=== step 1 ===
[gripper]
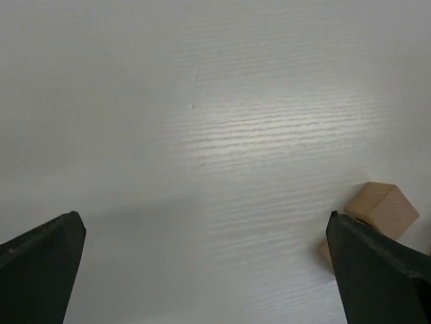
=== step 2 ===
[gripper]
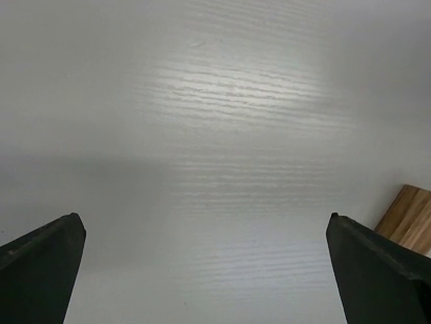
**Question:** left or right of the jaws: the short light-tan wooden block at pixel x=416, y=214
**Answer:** Right, that's it.

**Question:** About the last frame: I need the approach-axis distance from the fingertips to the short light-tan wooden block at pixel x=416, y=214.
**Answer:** Roughly 87 millimeters.

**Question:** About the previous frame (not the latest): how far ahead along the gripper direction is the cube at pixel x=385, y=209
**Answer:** Roughly 74 millimeters.

